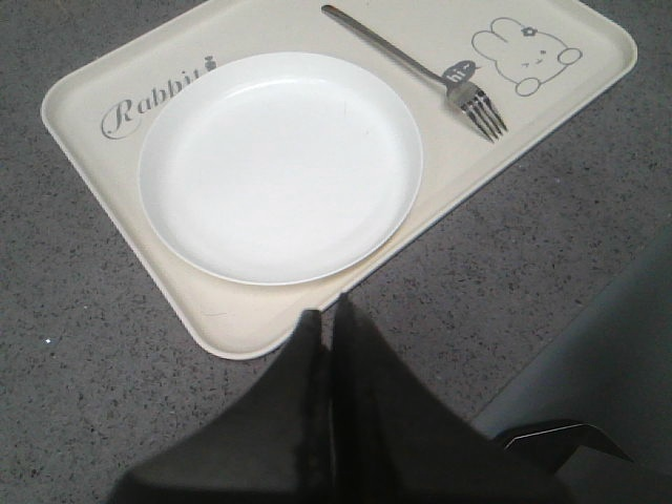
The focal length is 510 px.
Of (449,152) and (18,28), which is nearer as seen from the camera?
(449,152)

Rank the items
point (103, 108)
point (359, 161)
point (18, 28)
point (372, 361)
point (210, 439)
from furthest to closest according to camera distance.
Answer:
point (18, 28) → point (103, 108) → point (359, 161) → point (372, 361) → point (210, 439)

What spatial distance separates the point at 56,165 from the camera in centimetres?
36.5

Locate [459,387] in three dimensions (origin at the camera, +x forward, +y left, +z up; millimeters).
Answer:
(281, -67, -87)

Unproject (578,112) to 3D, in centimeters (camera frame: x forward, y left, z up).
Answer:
(37.0, -17.2, 8.3)

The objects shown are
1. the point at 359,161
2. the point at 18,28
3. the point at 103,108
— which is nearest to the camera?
the point at 359,161

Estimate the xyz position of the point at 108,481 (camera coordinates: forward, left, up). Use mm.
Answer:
(265, 117, -129)

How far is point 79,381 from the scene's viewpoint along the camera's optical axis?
0.952 ft

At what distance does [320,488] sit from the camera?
2.64 inches

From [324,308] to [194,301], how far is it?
0.257 ft

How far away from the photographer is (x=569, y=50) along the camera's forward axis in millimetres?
397

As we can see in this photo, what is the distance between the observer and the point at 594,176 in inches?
13.53

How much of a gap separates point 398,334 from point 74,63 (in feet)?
1.09

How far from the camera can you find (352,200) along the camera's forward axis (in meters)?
0.34

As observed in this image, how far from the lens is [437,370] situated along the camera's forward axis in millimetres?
286

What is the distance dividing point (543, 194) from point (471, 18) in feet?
0.56

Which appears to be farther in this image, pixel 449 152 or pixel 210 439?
pixel 449 152

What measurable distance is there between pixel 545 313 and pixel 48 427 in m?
0.28

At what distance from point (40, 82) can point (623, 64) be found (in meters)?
0.45

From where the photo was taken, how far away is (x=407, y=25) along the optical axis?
41.8cm

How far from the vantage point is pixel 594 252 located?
1.042ft

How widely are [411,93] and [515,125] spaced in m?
0.08

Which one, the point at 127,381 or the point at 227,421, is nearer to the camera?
the point at 227,421
